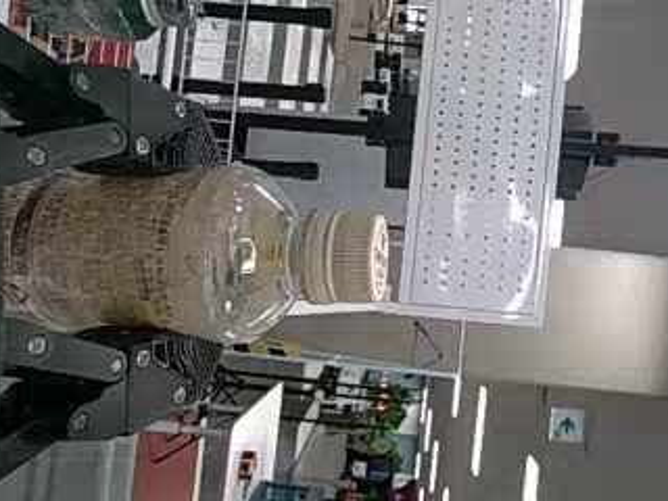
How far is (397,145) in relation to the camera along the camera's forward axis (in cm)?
152.4

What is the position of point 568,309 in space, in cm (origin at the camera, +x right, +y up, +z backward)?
(113.4, -28.8, -207.9)

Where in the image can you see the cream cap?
(347,257)

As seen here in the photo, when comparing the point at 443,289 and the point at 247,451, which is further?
the point at 247,451

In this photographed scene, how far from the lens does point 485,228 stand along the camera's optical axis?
0.58m

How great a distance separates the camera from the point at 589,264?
2.08 meters

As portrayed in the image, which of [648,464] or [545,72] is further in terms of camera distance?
[648,464]

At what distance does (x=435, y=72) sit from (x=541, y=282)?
31.1cm

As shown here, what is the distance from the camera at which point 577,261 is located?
6.838ft

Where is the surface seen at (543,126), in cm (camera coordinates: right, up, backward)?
(27.6, 16.4, -56.8)

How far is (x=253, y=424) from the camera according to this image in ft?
5.19

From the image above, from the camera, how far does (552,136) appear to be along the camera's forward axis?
22.31 inches

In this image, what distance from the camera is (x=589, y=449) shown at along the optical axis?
2.75 meters

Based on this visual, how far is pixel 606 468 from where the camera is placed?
2.52 m

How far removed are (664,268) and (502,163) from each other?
6.596ft

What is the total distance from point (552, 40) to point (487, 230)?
0.27 m

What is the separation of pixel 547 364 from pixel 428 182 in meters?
1.86
